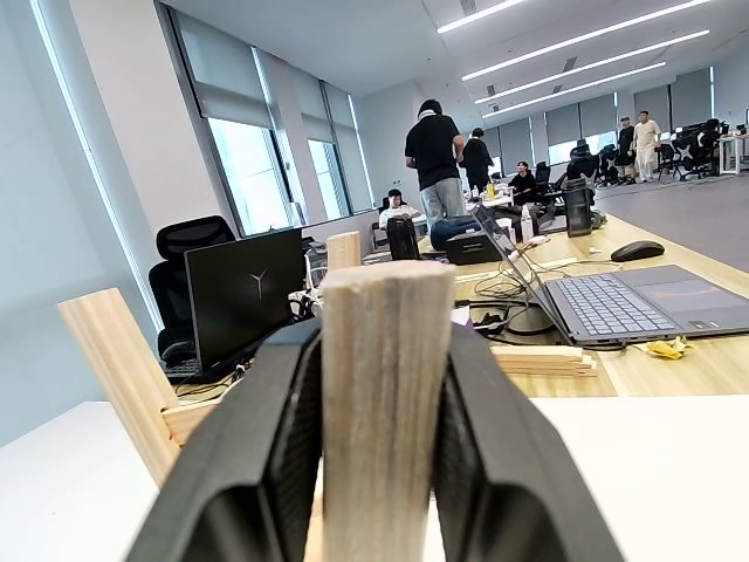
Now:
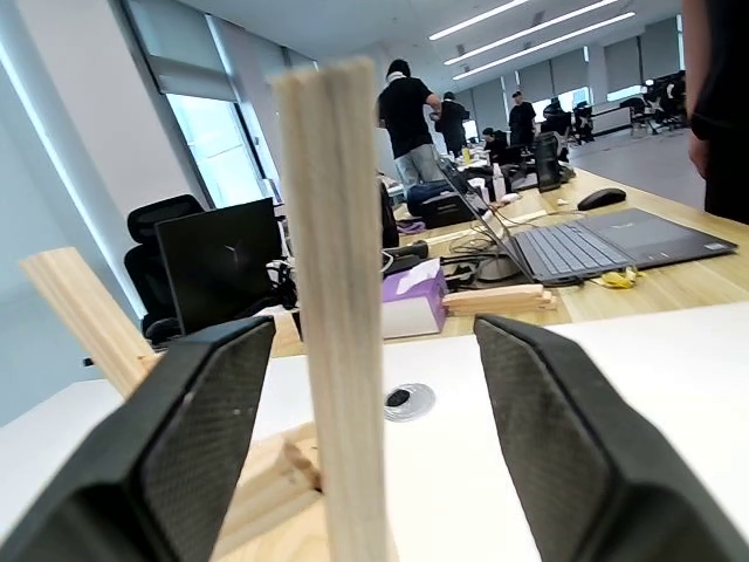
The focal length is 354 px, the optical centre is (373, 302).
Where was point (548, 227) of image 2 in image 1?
[581, 278]
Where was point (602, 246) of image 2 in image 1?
[643, 307]
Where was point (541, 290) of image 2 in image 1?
[580, 354]
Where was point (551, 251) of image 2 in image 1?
[588, 306]
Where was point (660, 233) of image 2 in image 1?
[708, 299]
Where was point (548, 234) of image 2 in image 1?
[582, 286]
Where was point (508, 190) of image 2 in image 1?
[536, 232]
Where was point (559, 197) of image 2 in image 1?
[591, 244]
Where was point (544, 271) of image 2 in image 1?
[582, 329]
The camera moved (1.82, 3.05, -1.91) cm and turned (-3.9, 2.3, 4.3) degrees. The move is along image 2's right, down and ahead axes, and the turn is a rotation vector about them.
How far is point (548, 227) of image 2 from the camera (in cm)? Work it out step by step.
In image 1: (581, 278)
Lens distortion: small
With the camera's turn undone = (581, 278) rotated by (3.9, -2.3, -4.3) degrees = (561, 240)
Disparity in x = 561 − 548 = 13 px
Pixels from centre = 561 − 373 = 188 px
Depth = (focal length × move right − pixels from centre × move ahead) ÷ disparity = (354 × 1.82 − 188 × (-1.91)) ÷ 13 = (644.28 − (-359.08)) ÷ 13 = 1003.36 ÷ 13 = 77.2 cm
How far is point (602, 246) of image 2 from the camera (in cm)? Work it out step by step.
In image 1: (643, 307)
Lens distortion: small
With the camera's turn undone = (643, 307) rotated by (3.9, -2.3, -4.3) degrees = (621, 264)
Disparity in x = 621 − 602 = 19 px
Pixels from centre = 621 − 373 = 248 px
Depth = (focal length × move right − pixels from centre × move ahead) ÷ disparity = (354 × 1.82 − 248 × (-1.91)) ÷ 19 = (644.28 − (-473.68)) ÷ 19 = 1117.96 ÷ 19 = 58.8 cm
